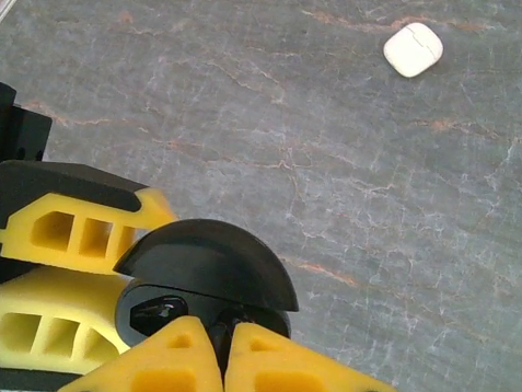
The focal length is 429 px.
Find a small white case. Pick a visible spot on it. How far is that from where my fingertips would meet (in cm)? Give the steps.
Where the fingertips would meet: at (228, 344), depth ≈ 9.3 cm
Small white case: at (414, 47), depth ≈ 39.7 cm
Forward = object depth - fingertip depth = 39.7 - 9.3 = 30.4 cm
Right of the fingertips ≈ 17.5 cm
Down from the fingertips ≈ -16.2 cm
Total distance = √(forward² + right² + down²) = √(30.4² + 17.5² + (-16.2)²) = 38.6 cm
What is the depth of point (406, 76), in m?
0.407
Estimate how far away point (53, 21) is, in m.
0.561
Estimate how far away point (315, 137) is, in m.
0.430
